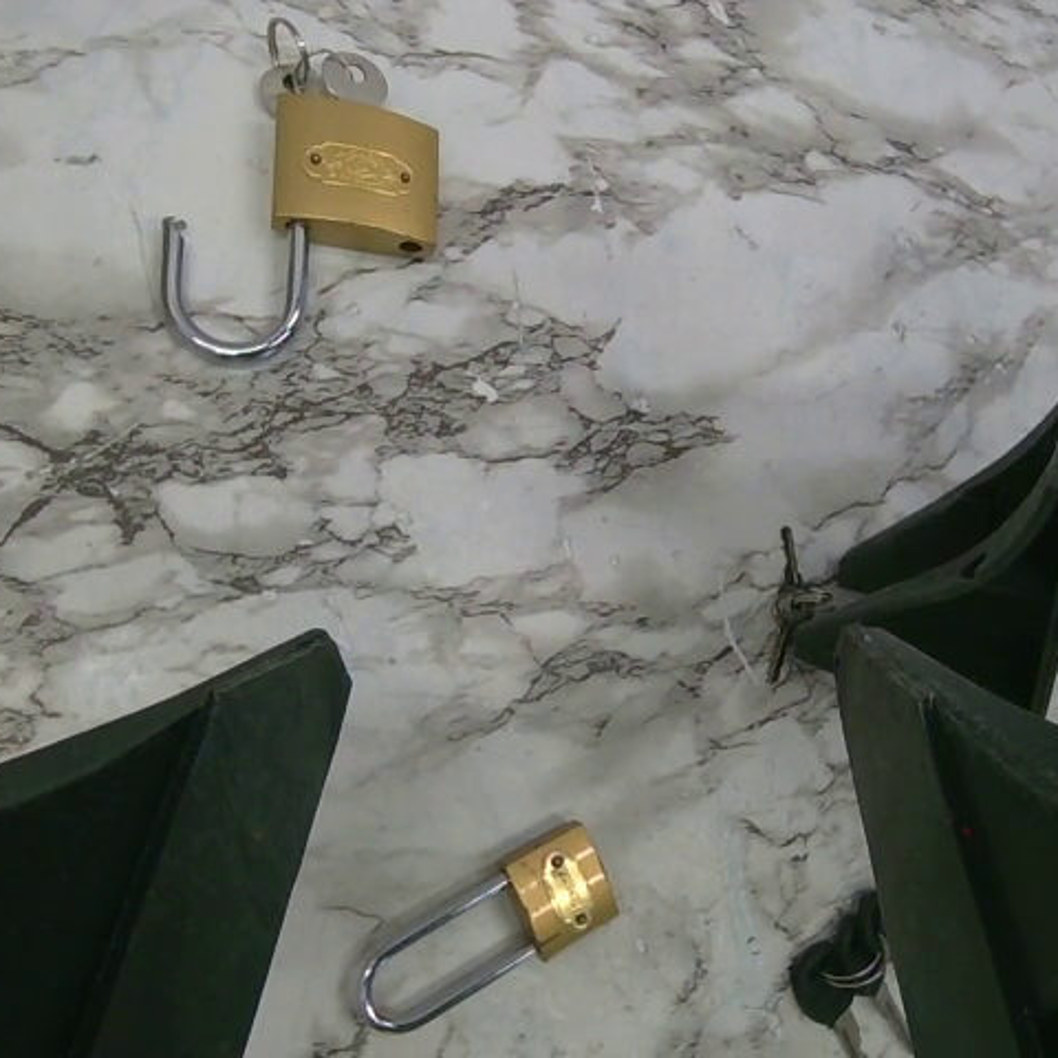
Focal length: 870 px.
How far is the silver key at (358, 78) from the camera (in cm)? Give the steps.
Physical size: about 1.9 cm
Opposite edges: (323, 72), (386, 83)
Apparent size = sqrt((386 - 323)^2 + (83 - 72)^2) = 64 px
Distance from the camera = focal length * physical size / apparent size = 870 * 1.9 / 64 = 25.8 cm
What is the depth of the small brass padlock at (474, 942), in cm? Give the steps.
Physical size: about 7.4 cm
Opposite edges: (360, 1015), (601, 863)
Apparent size = sqrt((601 - 360)^2 + (1015 - 863)^2) = 285 px
Distance from the camera = focal length * physical size / apparent size = 870 * 7.4 / 285 = 22.6 cm
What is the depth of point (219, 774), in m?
0.10
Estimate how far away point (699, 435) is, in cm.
30.9
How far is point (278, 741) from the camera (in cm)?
12.1
